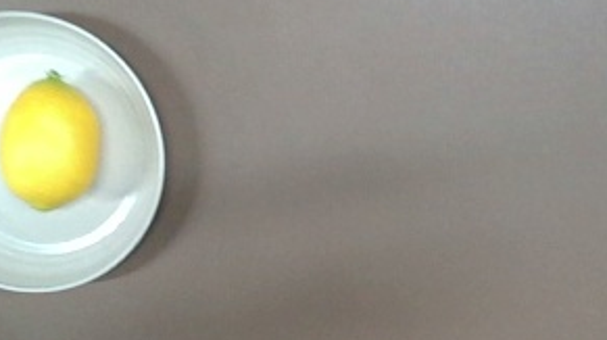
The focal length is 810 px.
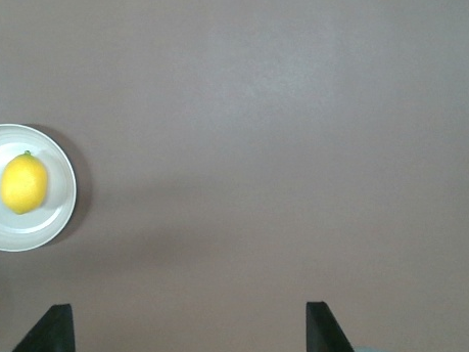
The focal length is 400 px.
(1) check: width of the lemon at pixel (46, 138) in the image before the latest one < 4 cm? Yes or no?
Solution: no
